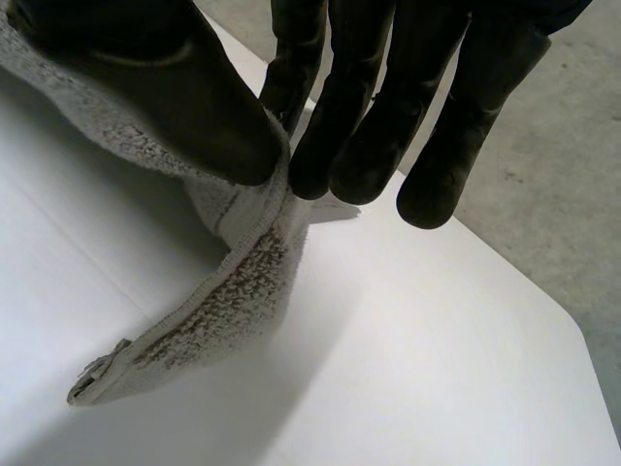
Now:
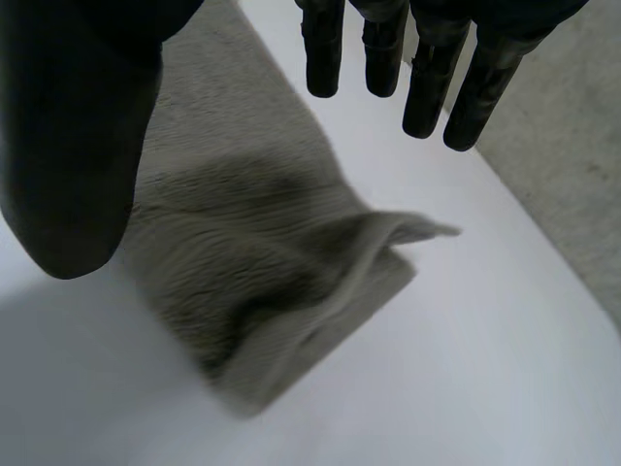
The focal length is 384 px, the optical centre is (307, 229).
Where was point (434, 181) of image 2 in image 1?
[372, 213]
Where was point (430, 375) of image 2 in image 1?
[400, 394]
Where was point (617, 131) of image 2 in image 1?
[518, 141]
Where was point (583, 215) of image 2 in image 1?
[513, 217]
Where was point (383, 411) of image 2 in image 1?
[360, 439]
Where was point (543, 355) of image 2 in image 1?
[507, 353]
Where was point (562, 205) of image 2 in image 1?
[493, 213]
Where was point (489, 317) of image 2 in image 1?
[448, 328]
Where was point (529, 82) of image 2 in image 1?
[436, 112]
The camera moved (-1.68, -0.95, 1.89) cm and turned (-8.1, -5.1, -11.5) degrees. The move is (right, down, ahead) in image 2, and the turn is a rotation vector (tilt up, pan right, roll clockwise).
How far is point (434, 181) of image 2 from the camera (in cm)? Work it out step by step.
Same point in image 1: (372, 213)
Lens distortion: small
With the camera's turn undone = (372, 213) rotated by (8.1, 5.1, 11.5) degrees = (416, 175)
Disparity in x = 416 - 434 = -18 px
Pixels from centre = 416 - 307 = 109 px
Depth = (focal length * move right - pixels from centre * move ahead) / disparity = (384 * (-1.68) - 109 * 1.89) / (-18) = (-645.12 - 206.01) / (-18) = -851.13 / (-18) = 47.3 cm
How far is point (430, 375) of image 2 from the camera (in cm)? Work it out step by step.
Same point in image 1: (400, 394)
Lens distortion: small
With the camera's turn undone = (400, 394) rotated by (8.1, 5.1, 11.5) degrees = (402, 354)
Disparity in x = 402 - 430 = -28 px
Pixels from centre = 402 - 307 = 95 px
Depth = (focal length * move right - pixels from centre * move ahead) / disparity = (384 * (-1.68) - 95 * 1.89) / (-28) = (-645.12 - 179.55) / (-28) = -824.67 / (-28) = 29.5 cm
